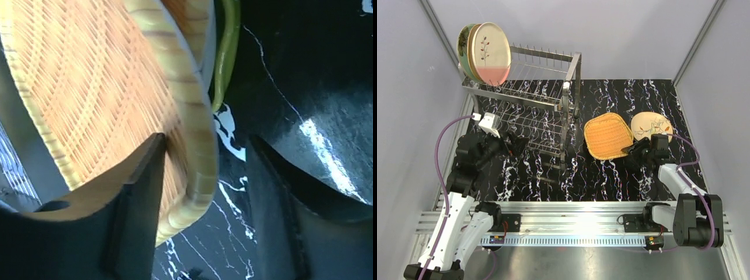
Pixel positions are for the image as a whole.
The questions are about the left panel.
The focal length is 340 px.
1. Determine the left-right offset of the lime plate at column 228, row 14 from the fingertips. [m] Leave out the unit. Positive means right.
0.011
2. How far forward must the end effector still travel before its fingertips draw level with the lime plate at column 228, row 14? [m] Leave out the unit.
0.054
